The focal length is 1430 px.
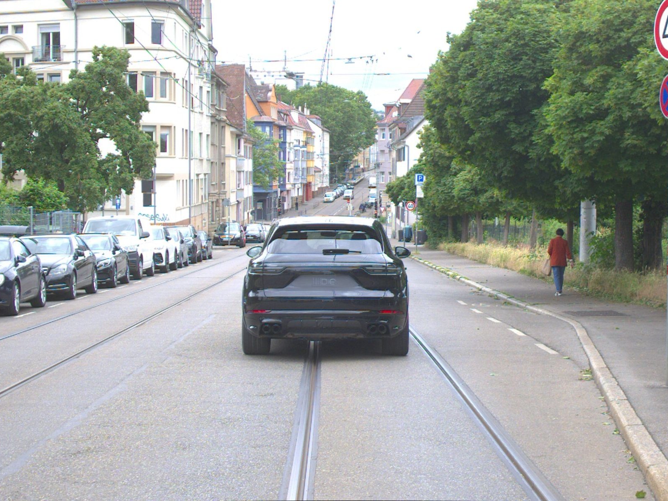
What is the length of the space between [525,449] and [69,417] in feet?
12.6

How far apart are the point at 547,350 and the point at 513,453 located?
27.7 feet

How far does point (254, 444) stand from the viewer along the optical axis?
10.5 meters

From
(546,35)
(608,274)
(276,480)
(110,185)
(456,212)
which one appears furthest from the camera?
(456,212)

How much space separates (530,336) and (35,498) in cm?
1378

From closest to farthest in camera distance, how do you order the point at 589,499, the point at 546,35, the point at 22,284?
the point at 589,499
the point at 22,284
the point at 546,35

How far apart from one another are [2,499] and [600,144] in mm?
17538

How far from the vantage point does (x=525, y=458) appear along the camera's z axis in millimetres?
10004

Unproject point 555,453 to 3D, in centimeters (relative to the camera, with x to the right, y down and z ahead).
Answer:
(157, 143, 1014)

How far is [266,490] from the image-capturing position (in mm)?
8628

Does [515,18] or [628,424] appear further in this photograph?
[515,18]

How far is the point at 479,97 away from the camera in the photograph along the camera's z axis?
30622 mm

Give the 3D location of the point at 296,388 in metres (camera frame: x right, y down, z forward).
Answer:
(-0.37, 1.35, 14.11)

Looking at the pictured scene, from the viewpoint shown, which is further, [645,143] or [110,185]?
[110,185]

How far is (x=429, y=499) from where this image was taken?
836 centimetres

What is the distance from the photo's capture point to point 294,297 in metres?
15.9

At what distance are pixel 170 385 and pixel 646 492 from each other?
655 cm

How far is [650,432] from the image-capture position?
35.1 ft

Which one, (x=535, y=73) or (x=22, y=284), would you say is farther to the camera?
(x=535, y=73)

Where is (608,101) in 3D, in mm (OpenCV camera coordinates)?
(4651, -2500, 24141)

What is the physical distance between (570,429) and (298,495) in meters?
3.61

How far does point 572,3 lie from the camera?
30.8 metres

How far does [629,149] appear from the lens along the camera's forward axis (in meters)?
24.3
